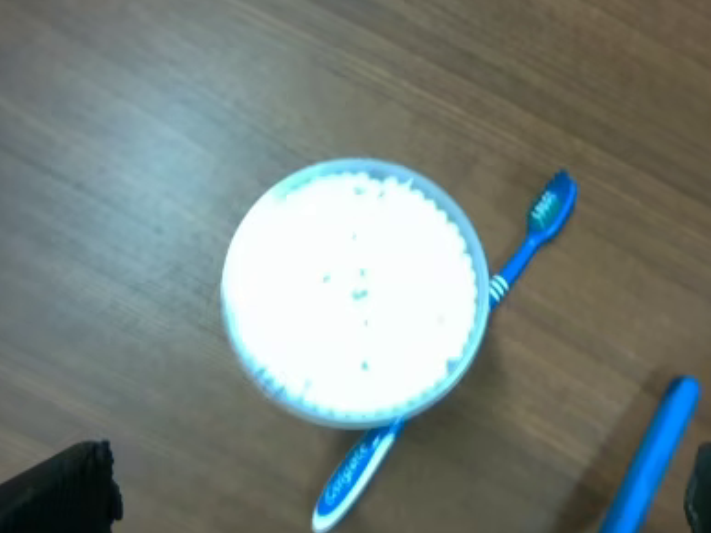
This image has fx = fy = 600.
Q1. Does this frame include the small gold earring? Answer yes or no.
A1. No

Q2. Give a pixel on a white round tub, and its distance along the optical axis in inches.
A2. 353,289, 7.2 inches

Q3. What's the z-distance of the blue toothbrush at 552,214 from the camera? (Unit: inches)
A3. 10.2

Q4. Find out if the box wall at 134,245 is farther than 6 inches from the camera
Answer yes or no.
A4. Not in the image

